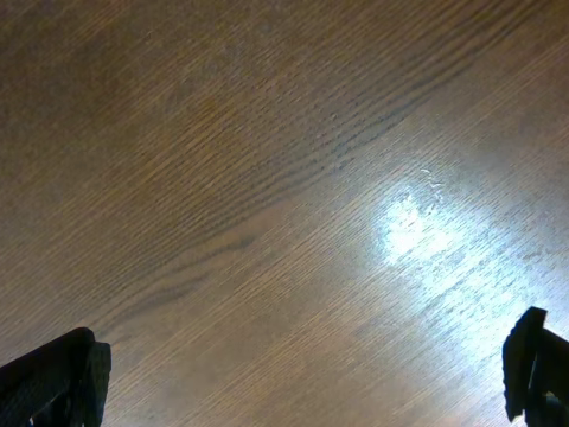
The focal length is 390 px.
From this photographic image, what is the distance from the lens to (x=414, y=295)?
268mm

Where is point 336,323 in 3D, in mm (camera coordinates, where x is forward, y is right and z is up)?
(262, 35, -75)

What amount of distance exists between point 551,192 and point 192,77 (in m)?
0.25

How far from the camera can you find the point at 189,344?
0.804 ft

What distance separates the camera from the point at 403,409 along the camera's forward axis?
0.29 meters

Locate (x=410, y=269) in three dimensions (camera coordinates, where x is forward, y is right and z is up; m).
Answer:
(0.262, 0.086, -0.039)

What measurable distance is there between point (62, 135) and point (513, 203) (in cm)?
28.5

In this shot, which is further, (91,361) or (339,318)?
(339,318)

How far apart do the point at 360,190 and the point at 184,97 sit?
0.385 ft

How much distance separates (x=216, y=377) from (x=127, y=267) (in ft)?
0.31

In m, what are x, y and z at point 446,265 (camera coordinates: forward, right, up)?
(0.267, 0.113, -0.036)

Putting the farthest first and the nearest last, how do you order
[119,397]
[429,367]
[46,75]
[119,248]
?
[429,367] > [119,397] > [119,248] > [46,75]

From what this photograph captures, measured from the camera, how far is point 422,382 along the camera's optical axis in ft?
0.95

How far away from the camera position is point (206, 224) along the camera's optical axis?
0.746ft

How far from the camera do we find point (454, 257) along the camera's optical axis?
26.7 cm

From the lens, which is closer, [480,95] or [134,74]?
[134,74]

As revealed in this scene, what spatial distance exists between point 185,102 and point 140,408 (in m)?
0.20

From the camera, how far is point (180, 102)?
0.21m

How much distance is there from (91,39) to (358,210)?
0.17 m

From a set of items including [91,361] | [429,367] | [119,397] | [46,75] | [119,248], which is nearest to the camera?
[91,361]

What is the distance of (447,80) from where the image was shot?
0.23m

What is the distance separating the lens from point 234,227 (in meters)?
0.23
